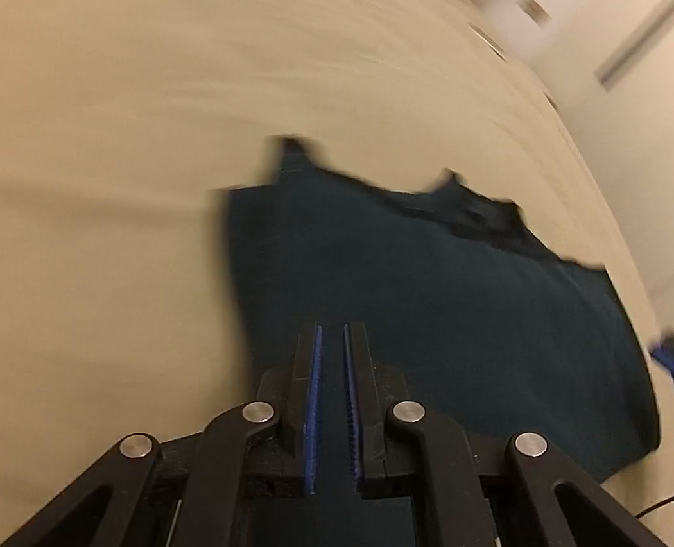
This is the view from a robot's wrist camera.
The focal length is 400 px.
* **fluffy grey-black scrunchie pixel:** no fluffy grey-black scrunchie in this image
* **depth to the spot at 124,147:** 219 mm
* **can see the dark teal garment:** yes
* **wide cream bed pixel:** 21,126
